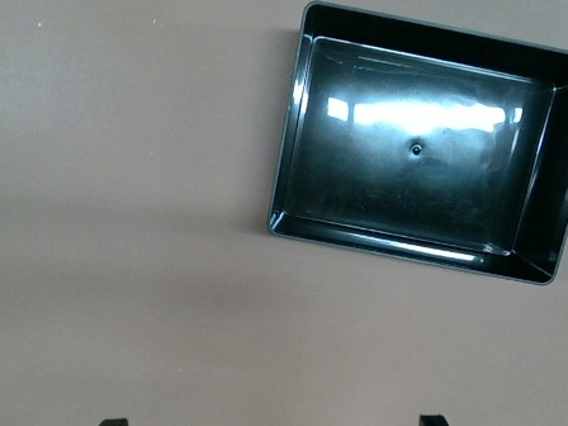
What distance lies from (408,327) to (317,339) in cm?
12.2

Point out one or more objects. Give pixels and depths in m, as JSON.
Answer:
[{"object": "box", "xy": [439, 150], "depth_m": 0.604}]

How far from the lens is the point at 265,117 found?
0.614 meters

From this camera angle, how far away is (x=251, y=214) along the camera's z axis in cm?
62.9

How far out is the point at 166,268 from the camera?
2.114ft

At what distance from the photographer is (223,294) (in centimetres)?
64.3

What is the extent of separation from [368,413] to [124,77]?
1.764 feet

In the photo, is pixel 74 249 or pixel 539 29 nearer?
pixel 539 29

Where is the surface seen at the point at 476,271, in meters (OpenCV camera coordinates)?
(0.222, 0.068, 0.553)

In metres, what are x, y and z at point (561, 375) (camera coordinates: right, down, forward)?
(0.372, 0.218, 0.624)

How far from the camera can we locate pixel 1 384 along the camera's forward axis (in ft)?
2.229

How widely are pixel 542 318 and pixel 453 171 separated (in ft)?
0.751

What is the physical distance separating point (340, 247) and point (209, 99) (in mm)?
243

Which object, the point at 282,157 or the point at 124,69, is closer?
the point at 282,157

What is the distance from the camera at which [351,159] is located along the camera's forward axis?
24.12 inches

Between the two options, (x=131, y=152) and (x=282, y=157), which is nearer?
(x=282, y=157)

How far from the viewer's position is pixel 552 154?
575 mm

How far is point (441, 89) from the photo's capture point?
59.6cm
